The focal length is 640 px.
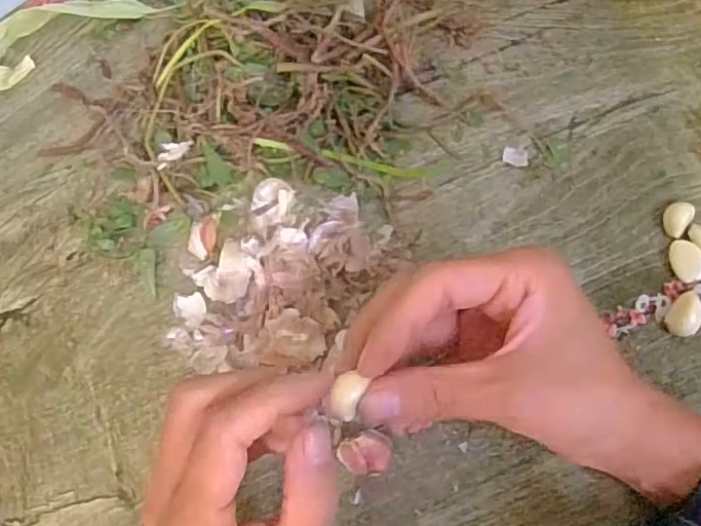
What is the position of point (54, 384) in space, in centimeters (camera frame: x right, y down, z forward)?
(-17.3, 6.6, 33.6)

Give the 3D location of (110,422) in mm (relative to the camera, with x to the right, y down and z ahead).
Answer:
(-132, 85, 322)

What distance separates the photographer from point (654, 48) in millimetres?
322

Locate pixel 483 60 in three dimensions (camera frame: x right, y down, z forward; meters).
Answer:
(0.073, -0.114, 0.334)

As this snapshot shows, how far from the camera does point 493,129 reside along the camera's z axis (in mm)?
324

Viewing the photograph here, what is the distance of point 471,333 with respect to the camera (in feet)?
0.86

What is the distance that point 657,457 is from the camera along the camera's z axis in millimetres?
218

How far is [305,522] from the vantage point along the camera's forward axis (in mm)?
213

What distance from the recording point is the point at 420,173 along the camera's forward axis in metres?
0.32

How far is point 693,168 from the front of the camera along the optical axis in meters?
0.30

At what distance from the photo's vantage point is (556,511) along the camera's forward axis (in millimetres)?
270

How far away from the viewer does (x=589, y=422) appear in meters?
0.22
